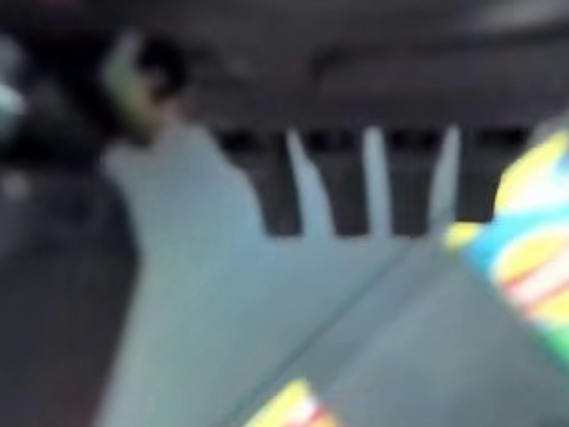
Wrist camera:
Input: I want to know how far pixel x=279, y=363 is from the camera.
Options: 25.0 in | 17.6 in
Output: 17.6 in
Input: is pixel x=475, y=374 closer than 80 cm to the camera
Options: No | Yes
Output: Yes
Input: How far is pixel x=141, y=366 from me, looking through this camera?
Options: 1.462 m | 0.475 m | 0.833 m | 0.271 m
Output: 0.475 m
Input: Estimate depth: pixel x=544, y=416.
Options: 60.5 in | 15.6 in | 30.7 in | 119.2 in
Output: 15.6 in
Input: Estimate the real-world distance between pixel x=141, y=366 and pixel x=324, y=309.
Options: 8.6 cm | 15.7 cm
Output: 15.7 cm
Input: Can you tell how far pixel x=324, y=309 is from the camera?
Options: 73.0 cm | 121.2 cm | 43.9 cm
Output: 43.9 cm
